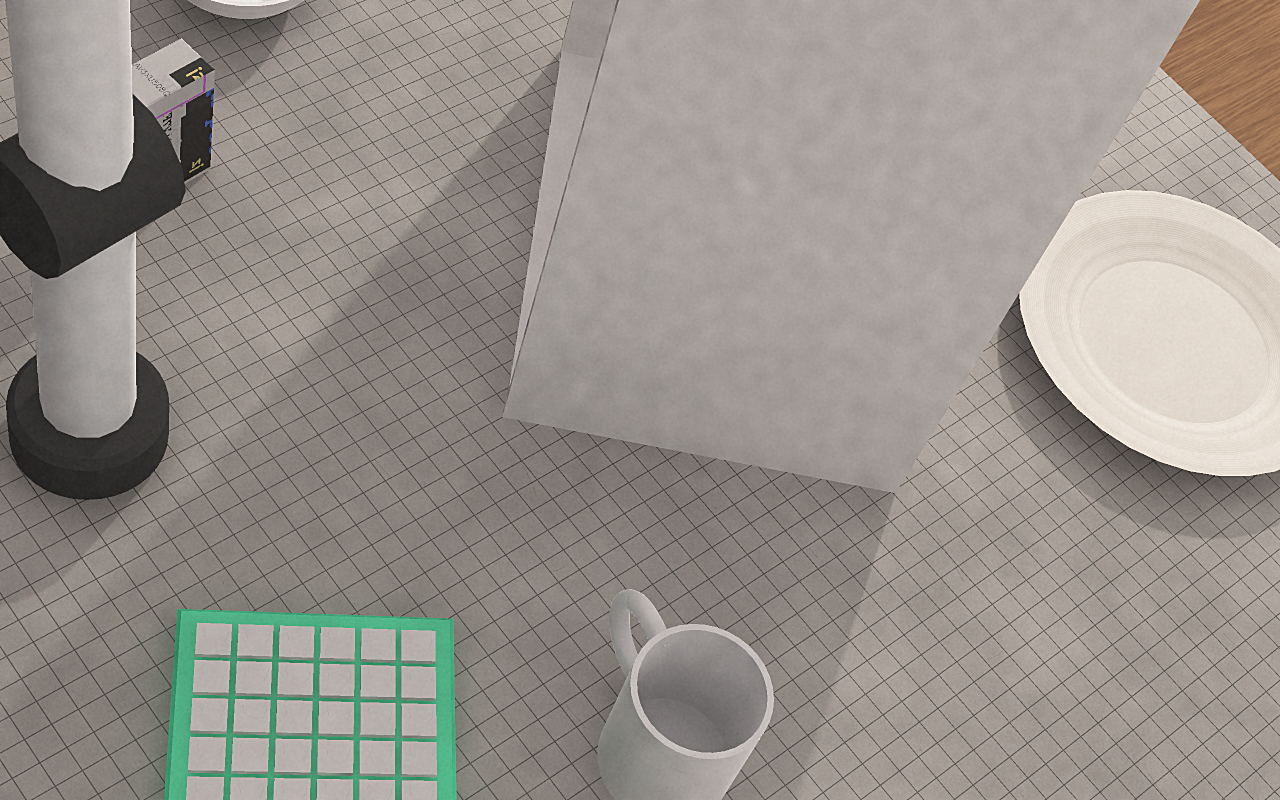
> Compare the depth of the mug at column 684, row 704 and the plate at column 1164, row 329; which is closer to the camera? Format: JSON
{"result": "mug"}
> Work out how far the point at column 1256, row 169 is from the camera's viewpoint. In cm, please. Roughly is fine. Format: JSON
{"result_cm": 125}
> Judging by depth only, is the point at column 40, row 747 nearer to the viewer than the point at column 550, row 200? Format: JSON
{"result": true}
> Which has the lower depth value, the point at column 604, row 4 or the point at column 1258, row 157? Format: JSON
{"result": "point at column 604, row 4"}
> Length of the straight line joining the mug at column 684, row 704 and the point at column 905, row 259 in cm? Roughly is fine. Format: JSON
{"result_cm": 24}
